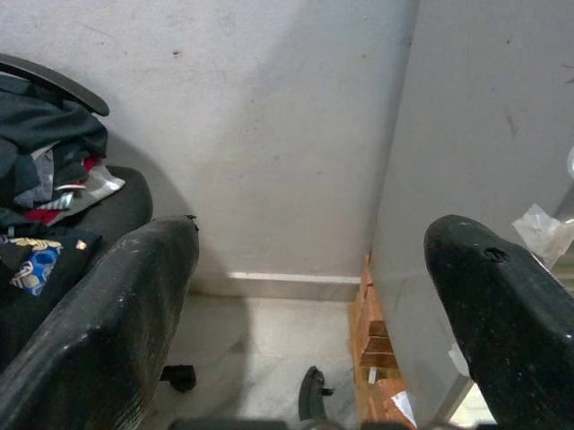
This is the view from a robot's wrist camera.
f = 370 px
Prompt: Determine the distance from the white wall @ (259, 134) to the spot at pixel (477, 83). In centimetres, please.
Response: Around 43 cm

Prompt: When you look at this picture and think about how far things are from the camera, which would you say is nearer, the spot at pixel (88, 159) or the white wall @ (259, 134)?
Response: The spot at pixel (88, 159)

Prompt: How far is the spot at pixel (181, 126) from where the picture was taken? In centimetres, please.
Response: Around 72 cm

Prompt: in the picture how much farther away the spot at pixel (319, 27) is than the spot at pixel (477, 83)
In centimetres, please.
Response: Around 22 cm

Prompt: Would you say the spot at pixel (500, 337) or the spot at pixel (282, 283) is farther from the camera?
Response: The spot at pixel (282, 283)

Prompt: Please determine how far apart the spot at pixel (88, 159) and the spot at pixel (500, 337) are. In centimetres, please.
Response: Around 65 cm

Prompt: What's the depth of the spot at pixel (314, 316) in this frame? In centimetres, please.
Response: Around 96 cm

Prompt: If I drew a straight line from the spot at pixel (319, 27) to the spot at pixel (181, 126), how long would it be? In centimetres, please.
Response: Around 32 cm

